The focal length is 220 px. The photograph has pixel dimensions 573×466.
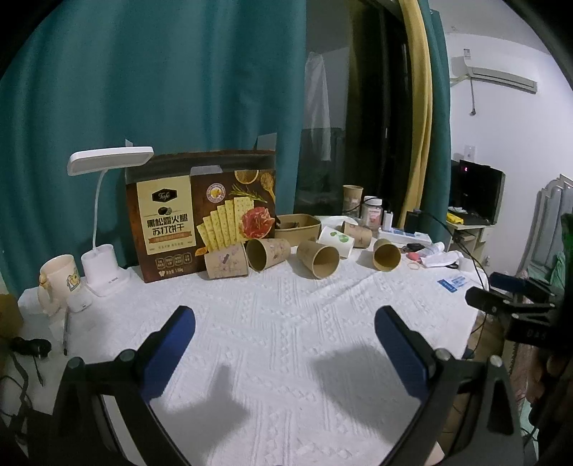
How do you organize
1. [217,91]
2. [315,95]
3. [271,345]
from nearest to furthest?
[271,345]
[217,91]
[315,95]

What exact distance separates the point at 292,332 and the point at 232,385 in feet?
0.418

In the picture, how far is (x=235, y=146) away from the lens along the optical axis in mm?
545

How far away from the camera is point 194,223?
16.77 inches

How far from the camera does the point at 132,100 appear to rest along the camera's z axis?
12.81 inches

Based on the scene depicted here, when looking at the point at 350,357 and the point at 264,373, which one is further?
the point at 350,357

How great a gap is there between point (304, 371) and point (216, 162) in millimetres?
398

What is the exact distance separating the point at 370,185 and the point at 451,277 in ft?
2.860

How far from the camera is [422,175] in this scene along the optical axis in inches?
37.10

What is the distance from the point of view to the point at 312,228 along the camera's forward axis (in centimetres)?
60.0

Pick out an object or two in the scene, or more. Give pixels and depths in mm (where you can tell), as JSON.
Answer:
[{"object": "desk lamp", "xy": [100, 265], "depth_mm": 351}, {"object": "mug", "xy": [59, 280]}, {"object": "white-clothed table", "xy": [279, 323], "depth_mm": 338}, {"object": "cracker box", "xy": [204, 212], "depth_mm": 430}]

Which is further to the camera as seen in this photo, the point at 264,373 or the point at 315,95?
the point at 315,95

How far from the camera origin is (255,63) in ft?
1.397

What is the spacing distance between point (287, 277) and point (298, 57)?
566 mm

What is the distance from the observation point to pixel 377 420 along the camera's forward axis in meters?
0.176

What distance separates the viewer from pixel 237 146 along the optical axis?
0.545m

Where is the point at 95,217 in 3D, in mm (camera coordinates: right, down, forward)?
(-391, -57, 330)

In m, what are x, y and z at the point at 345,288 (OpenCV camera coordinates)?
(0.125, 0.088, 0.432)
